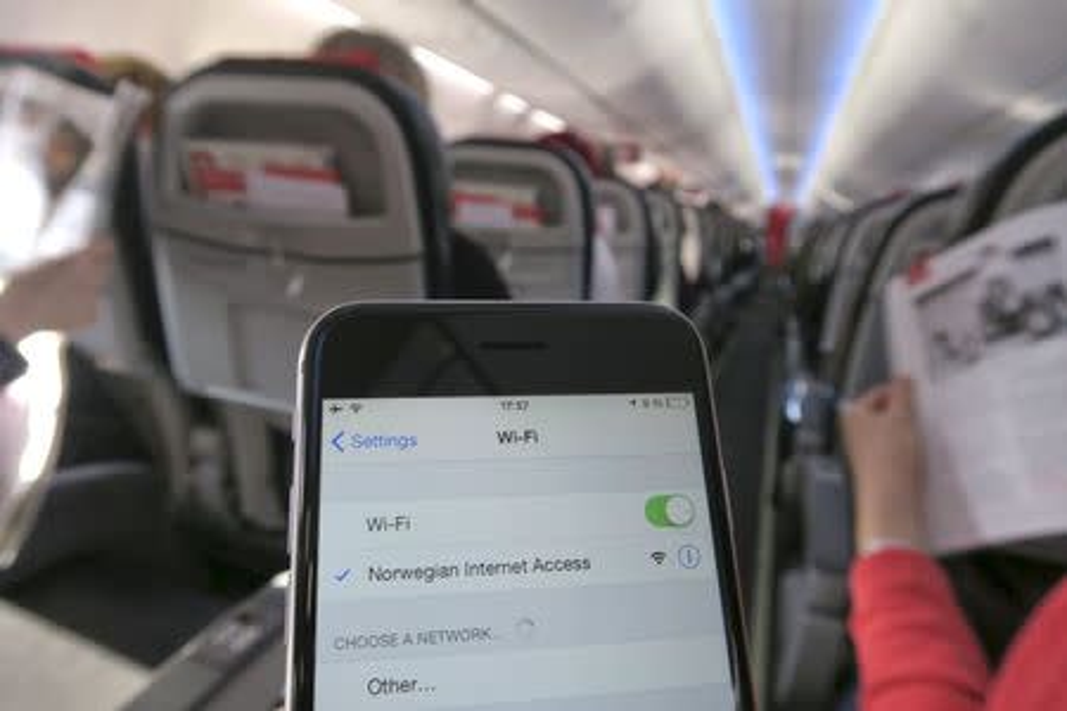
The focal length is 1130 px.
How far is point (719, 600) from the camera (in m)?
1.023
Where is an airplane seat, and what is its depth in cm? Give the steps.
Position in the image: (280, 254)
Opposite edges: (219, 548), (328, 65)
Apparent span = √((328 − 219)² + (548 − 65)²) = 495 px
True span ≈ 76.0 cm
Distance = focal length × true span / apparent span = 1130 × 76.0 / 495 = 173.5 cm
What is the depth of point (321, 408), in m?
1.020
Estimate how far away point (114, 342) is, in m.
2.057
